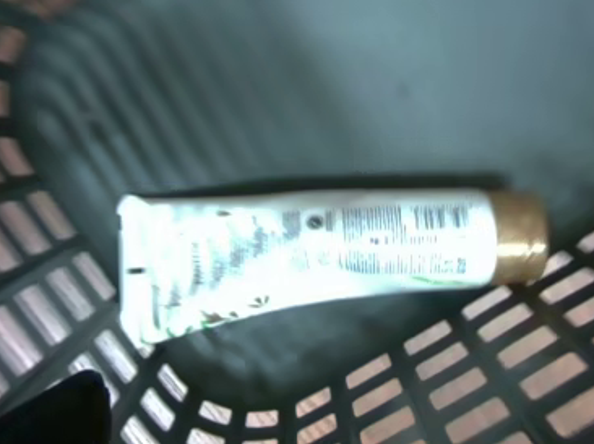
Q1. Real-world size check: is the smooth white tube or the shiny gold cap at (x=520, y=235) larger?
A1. smooth white tube

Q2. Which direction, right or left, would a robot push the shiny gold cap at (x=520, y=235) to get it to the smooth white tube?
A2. left

